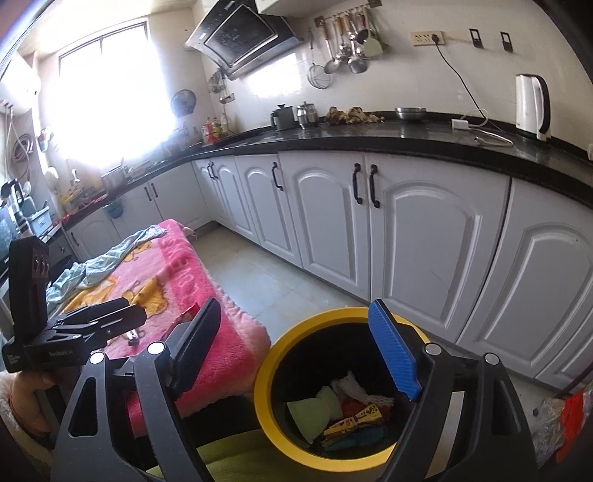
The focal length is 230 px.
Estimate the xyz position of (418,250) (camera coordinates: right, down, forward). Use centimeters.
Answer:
(35.5, 1.9, 58.5)

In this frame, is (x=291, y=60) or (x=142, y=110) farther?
(x=142, y=110)

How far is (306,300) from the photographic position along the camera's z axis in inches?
43.89

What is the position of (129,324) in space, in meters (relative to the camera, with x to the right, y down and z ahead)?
(-0.133, 0.065, 0.140)

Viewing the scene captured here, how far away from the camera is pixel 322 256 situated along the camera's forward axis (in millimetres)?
979

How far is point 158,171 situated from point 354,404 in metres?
1.95

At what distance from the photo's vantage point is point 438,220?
1.610 feet

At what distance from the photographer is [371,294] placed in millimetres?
856

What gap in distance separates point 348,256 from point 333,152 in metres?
0.39

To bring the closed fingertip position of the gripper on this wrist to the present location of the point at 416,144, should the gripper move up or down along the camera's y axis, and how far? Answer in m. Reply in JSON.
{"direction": "up", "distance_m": 0.258}

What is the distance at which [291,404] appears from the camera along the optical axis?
326 mm

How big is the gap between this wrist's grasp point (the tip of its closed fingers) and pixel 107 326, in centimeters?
14.4

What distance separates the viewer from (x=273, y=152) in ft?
2.85

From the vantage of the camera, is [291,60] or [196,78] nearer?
[291,60]

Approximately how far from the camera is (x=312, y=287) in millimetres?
1179

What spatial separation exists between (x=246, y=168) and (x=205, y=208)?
1005 millimetres

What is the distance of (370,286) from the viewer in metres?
0.83

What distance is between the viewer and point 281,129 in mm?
1337

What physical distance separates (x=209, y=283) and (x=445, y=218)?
56.9 cm

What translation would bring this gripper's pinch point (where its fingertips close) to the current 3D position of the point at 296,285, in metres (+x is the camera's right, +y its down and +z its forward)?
(0.011, 0.187, 1.087)

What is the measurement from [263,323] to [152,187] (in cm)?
141.2

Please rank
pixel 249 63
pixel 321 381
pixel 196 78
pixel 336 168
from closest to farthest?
pixel 321 381 → pixel 336 168 → pixel 249 63 → pixel 196 78

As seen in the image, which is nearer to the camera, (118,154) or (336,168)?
(336,168)

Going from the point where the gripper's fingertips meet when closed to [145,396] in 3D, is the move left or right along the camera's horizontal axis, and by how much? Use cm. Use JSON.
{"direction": "left", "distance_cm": 5.3}

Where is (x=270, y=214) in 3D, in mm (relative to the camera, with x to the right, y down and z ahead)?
(-120, -147, 1144)

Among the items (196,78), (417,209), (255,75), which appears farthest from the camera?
(196,78)

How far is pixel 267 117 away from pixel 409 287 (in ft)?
5.23
